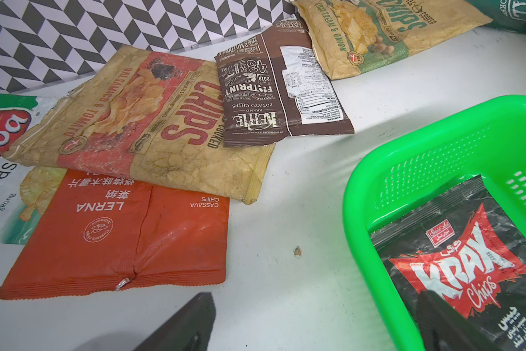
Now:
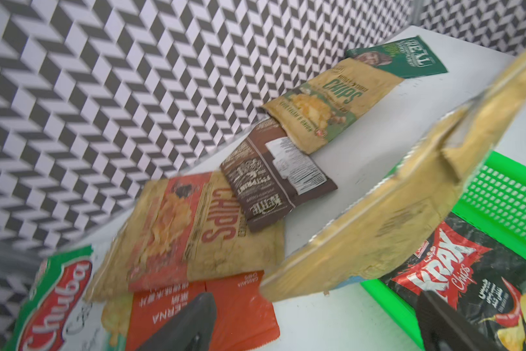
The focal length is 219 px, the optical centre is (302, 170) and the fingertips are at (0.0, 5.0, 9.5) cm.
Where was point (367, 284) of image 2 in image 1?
[360, 253]
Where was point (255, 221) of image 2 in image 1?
[236, 134]
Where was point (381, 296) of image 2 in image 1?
[373, 275]
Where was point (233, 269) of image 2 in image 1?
[188, 183]
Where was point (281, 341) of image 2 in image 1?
[224, 288]
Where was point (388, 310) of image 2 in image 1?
[378, 297]
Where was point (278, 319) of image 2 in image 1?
[228, 261]
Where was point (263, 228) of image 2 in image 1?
[243, 147]
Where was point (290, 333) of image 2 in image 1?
[240, 284]
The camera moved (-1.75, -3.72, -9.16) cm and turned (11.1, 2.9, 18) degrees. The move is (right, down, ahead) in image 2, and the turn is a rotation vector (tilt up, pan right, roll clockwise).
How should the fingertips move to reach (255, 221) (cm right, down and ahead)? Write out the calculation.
Match in image 1: (236, 134)
Lens distortion: small
Corrected for the turn = (236, 134) rotated by (-11.1, -2.9, -18) degrees = (223, 200)
Shift in x = 223 - 255 = -32 px
Pixels from centre = 223 - 302 = -79 px
Depth = (focal length * move right - pixels from centre * move ahead) / shift = (219 * (-1.75) - (-79) * (-9.16)) / (-32) = (-383.25 - 723.64) / (-32) = -1106.89 / (-32) = 34.6 cm
Right of the camera ≈ -7.5 cm
Down from the camera ≈ 7.6 cm
From the fingertips = (right, down, depth) - fingertips = (-7.5, 7.6, 34.6) - (0.0, 5.0, 9.5) = (-7.5, 2.6, 25.1) cm
Between the fingers? no
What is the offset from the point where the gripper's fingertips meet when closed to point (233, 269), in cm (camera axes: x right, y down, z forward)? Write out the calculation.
Match in image 1: (188, 183)
Lens distortion: small
Corrected for the turn = (188, 183) rotated by (-11.1, -2.9, -18) degrees = (185, 267)
Shift in x = 185 - 233 = -48 px
Pixels from centre = 185 - 302 = -117 px
Depth = (focal length * move right - pixels from centre * move ahead) / shift = (219 * (-1.75) - (-117) * (-9.16)) / (-48) = (-383.25 - 1071.72) / (-48) = -1454.97 / (-48) = 30.3 cm
Right of the camera ≈ -9.6 cm
Down from the camera ≈ 12.9 cm
From the fingertips = (right, down, depth) - fingertips = (-9.6, 12.9, 30.3) - (0.0, 5.0, 9.5) = (-9.6, 7.9, 20.8) cm
Between the fingers? no
